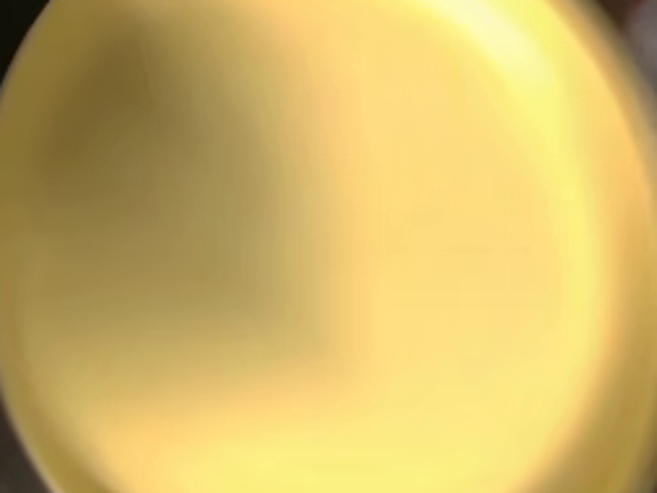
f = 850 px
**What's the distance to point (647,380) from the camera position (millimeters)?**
235 mm.

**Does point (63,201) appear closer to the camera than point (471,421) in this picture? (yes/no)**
Yes.

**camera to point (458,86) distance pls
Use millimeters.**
230 mm.

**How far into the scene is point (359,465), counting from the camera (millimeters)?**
208 mm.

